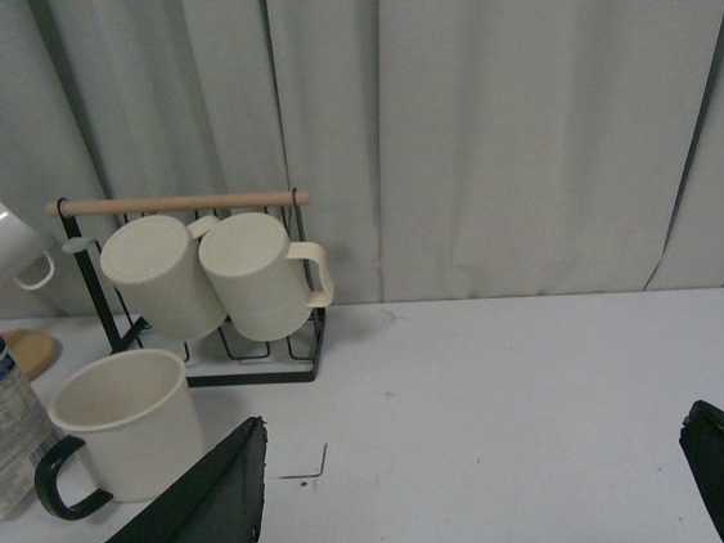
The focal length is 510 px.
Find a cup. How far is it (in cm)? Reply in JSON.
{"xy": [250, 259], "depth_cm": 42.5}
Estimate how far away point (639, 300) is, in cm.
64.4
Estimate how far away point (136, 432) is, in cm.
35.7
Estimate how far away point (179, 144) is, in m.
0.52
